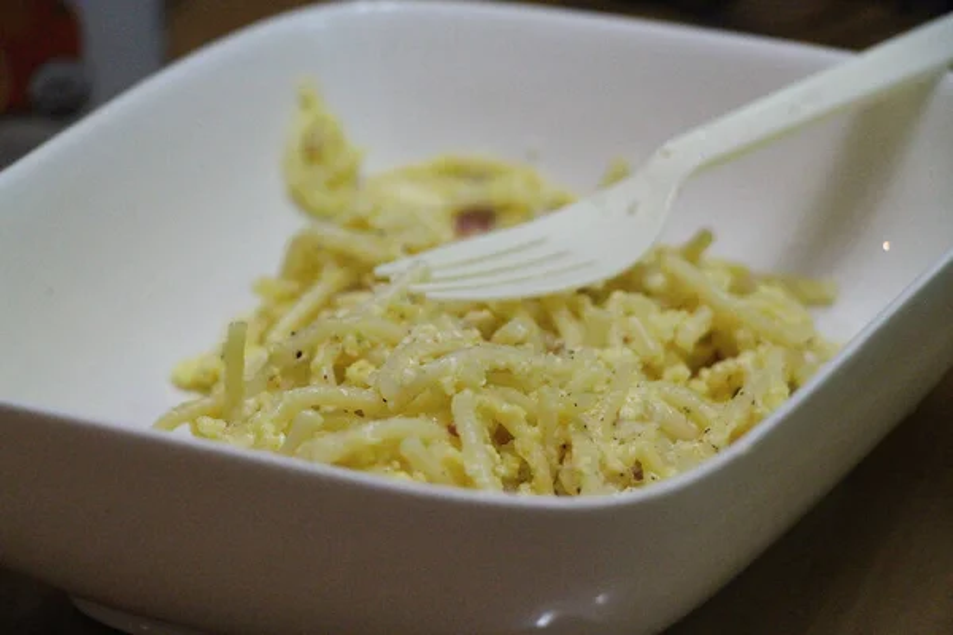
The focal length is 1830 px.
How long is the pasta in bowl at 490,359 please?
(a) 12.5 centimeters
(b) 6.8 centimeters
a
Depth estimate for the pasta in bowl at 490,359, please.
(a) 34.3 centimeters
(b) 17.2 centimeters
(c) 68.5 centimeters
a
